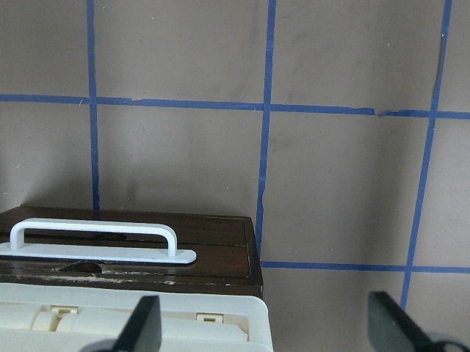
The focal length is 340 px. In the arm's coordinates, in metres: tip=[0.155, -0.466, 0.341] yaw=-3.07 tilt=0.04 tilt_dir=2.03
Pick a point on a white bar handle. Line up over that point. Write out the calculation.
White bar handle: pixel (34, 223)
Going straight down, the gripper lands at: (243, 184)
Offset right in the picture ≈ -0.211 m
Offset up in the picture ≈ -0.006 m
Picture right, in the arm's axes = (cos(yaw), sin(yaw)) = (cos(-3.07), sin(-3.07)) = (-0.997, -0.072)
Picture up, in the arm's axes = (-sin(yaw), cos(yaw)) = (0.072, -0.997)
Move = offset right * picture right + offset up * picture up = -0.211 * (-0.997, -0.072) + (-0.006) * (0.072, -0.997) = (0.210, 0.021) m
Target = tip + move = (0.155, -0.466) + (0.210, 0.021) = (0.365, -0.445) m
Length of the move = sqrt(0.210^2 + 0.021^2) = 0.211 m
Lined up already (within 0.02 m)? 0.211 >= 0.02, so no
